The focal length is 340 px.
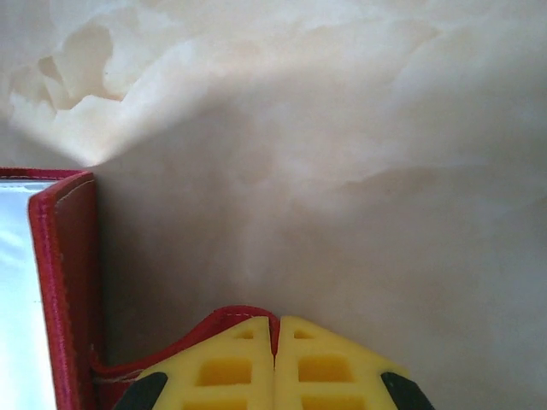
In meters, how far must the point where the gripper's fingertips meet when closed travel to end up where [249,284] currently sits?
0.016

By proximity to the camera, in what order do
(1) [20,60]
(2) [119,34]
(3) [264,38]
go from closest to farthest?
(3) [264,38], (2) [119,34], (1) [20,60]

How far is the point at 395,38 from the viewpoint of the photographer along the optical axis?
76 millimetres

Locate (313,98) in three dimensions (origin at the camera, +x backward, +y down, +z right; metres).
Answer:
(-0.085, -0.028, 0.010)

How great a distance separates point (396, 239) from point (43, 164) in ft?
0.440

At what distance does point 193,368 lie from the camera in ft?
0.219

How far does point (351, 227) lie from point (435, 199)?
2.0 centimetres

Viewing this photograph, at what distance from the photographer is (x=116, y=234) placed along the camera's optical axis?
0.119m

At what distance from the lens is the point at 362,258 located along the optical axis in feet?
0.276

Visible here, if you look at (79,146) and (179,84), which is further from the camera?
(79,146)

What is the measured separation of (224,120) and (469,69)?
0.202ft

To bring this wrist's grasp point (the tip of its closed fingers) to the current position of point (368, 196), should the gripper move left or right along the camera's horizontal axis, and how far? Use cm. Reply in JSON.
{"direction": "right", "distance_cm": 2.3}

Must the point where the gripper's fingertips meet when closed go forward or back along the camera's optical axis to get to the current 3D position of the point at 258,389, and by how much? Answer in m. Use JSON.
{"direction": "back", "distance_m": 0.034}

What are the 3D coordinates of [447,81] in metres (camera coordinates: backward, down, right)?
(-0.072, -0.028, 0.038)

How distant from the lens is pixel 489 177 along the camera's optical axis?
0.233ft

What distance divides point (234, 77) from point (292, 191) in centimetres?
3.6

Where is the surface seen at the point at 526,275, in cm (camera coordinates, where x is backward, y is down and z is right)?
(-7.0, 1.4, 5.3)

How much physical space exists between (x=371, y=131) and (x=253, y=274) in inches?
2.00

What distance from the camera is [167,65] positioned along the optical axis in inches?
4.04

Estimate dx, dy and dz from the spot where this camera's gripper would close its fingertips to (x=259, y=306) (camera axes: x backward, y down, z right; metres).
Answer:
(-0.005, -0.007, -0.005)

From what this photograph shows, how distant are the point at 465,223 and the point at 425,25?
0.044 m

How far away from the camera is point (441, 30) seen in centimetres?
7.2

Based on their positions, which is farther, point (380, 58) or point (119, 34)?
point (119, 34)

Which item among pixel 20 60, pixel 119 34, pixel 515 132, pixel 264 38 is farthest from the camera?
pixel 20 60

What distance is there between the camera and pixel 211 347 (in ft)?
0.242

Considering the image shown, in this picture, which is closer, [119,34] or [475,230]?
[475,230]

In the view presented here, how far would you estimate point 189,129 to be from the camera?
0.334 ft
